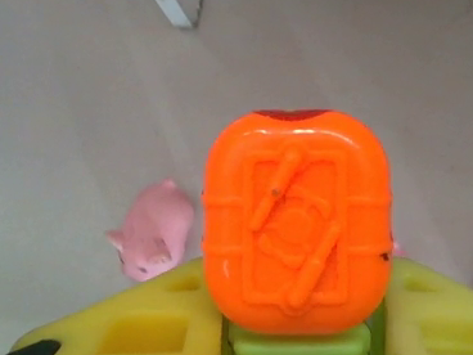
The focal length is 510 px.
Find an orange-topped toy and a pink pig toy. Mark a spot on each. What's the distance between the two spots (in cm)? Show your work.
Orange-topped toy: pixel (296, 189), depth ≈ 6.4 cm
Pink pig toy: pixel (151, 241), depth ≈ 23.1 cm
Difference across the image ≈ 8.4 cm
Depth difference = 23.1 − 6.4 = 16.7 cm
Distance = √(difference across the image² + depth difference²) = √(8.4² + 16.7²) = 18.7 cm
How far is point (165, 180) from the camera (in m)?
0.243
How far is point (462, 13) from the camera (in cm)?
27.6
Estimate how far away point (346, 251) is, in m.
0.064
